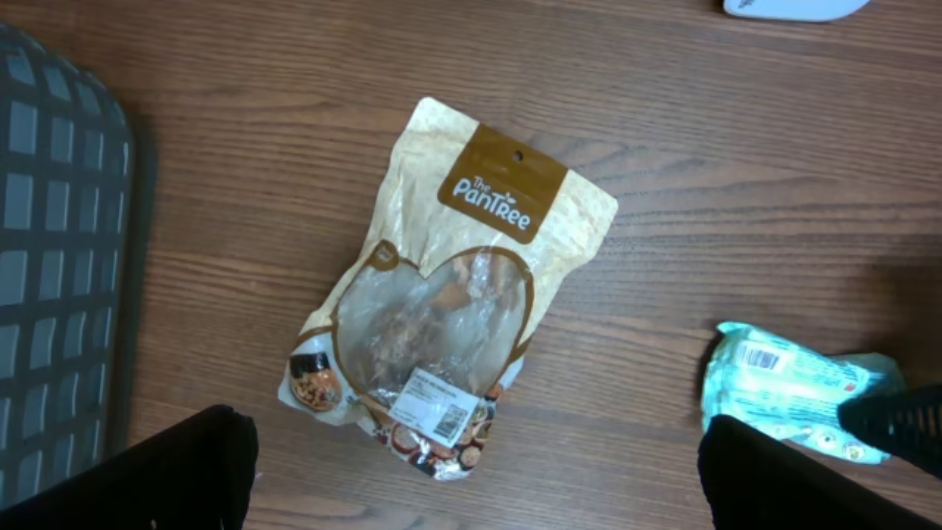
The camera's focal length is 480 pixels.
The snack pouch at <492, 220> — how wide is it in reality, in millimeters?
Around 131 mm
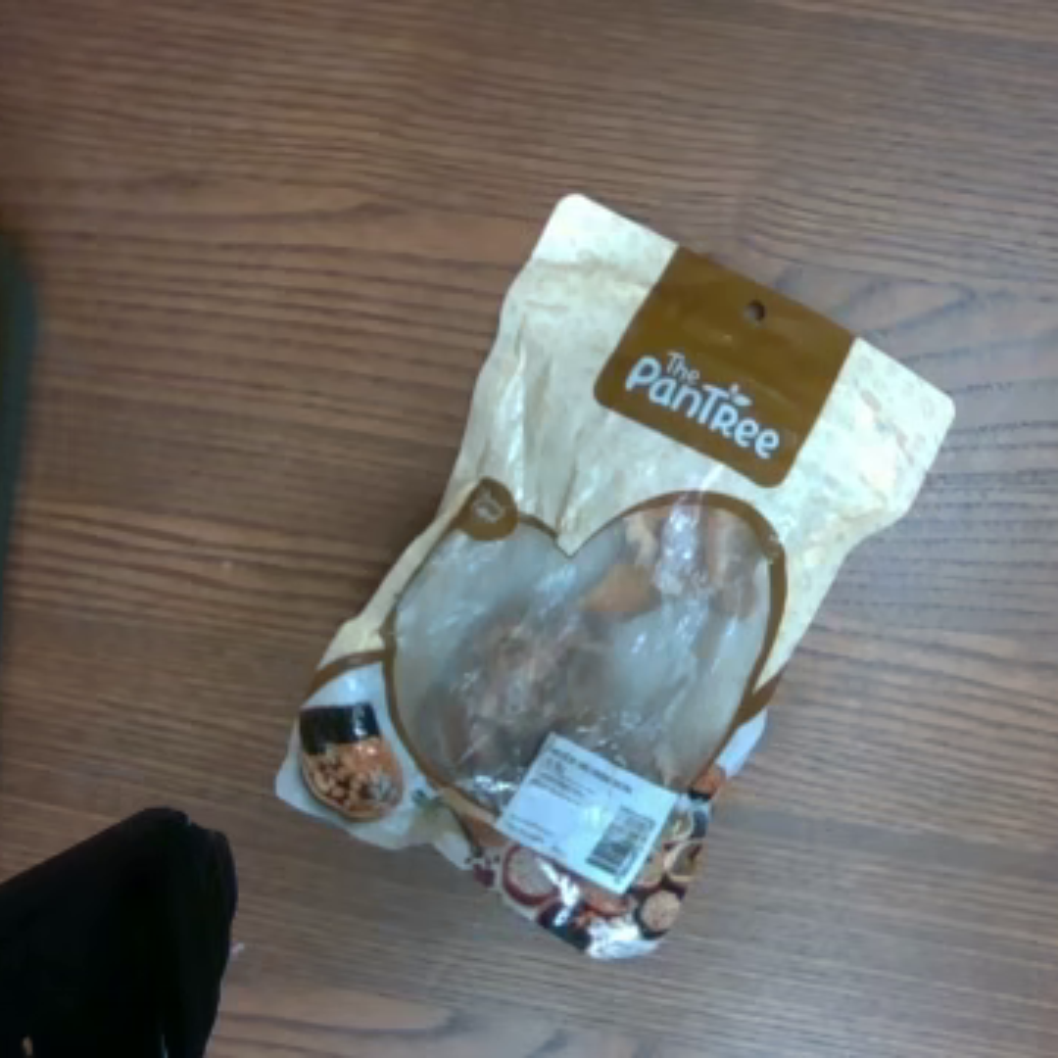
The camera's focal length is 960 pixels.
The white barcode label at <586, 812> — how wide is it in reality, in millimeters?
Around 48 mm
